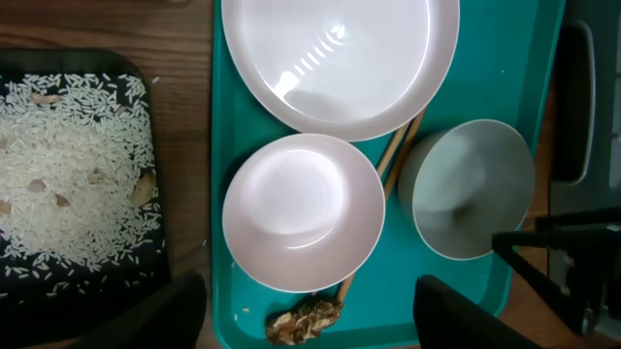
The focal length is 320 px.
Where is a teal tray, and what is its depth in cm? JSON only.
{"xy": [495, 87], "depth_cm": 29.7}
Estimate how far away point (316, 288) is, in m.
0.242
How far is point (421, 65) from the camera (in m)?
0.267
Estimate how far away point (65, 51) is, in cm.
21.3
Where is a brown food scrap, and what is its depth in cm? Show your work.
Location: (141, 195)
Edge pixels: (135, 206), (152, 172)
Apparent span = √((152 − 135)² + (206 − 172)²) = 38 px
Actual span ≈ 2.9 cm
Distance = focal length × actual span / apparent span = 320 × 2.9 / 38 = 24.4 cm
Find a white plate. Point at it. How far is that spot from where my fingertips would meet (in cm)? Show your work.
Where the fingertips would meet: pixel (308, 287), depth ≈ 9.5 cm
White plate: pixel (342, 61), depth ≈ 25.4 cm
Ahead = object depth − fingertip depth = 25.4 − 9.5 = 15.9 cm
Right of the fingertips ≈ 2.6 cm
Down from the fingertips ≈ -12.6 cm
Distance = √(ahead² + right² + down²) = √(15.9² + 2.6² + (-12.6)²) = 20.5 cm
